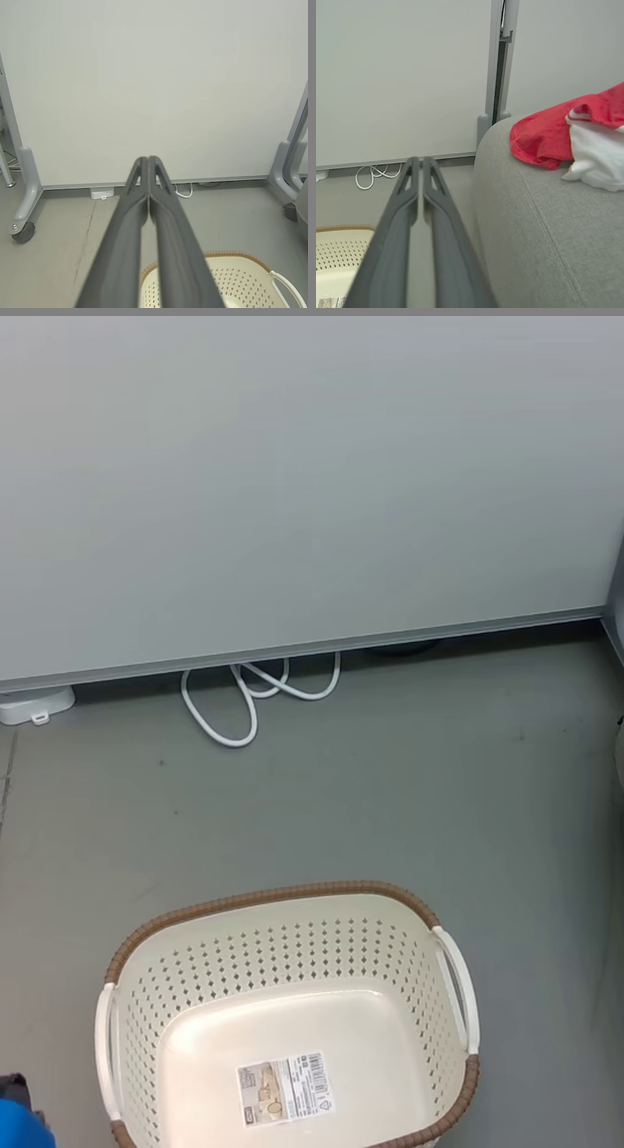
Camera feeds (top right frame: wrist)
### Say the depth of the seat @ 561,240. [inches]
The camera is 9.9 inches from the seat @ 561,240.

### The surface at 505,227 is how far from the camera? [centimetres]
33.2 centimetres.

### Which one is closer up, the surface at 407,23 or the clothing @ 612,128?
The clothing @ 612,128, by the look of it.

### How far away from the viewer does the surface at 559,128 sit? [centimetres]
Looks like 32.6 centimetres.

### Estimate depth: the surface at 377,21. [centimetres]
Depth: 54.8 centimetres.

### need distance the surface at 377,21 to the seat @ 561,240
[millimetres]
It comes to 664 millimetres.

